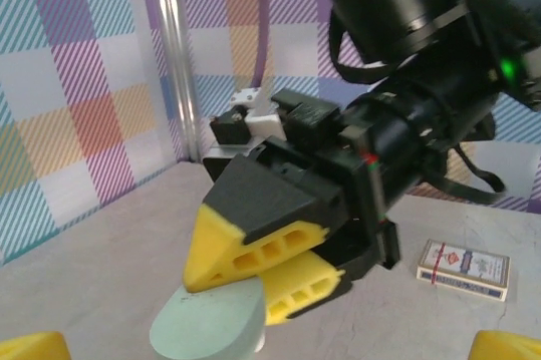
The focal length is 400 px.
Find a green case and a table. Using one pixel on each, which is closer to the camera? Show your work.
Green case: at (205, 350), depth ≈ 14.6 cm
Table: at (99, 286), depth ≈ 47.5 cm
Depths: 14.6 < 47.5
Answer: green case
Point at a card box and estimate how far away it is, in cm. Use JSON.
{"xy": [462, 267], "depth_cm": 42.7}
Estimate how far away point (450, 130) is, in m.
0.208
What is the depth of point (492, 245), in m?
0.490
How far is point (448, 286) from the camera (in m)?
0.428
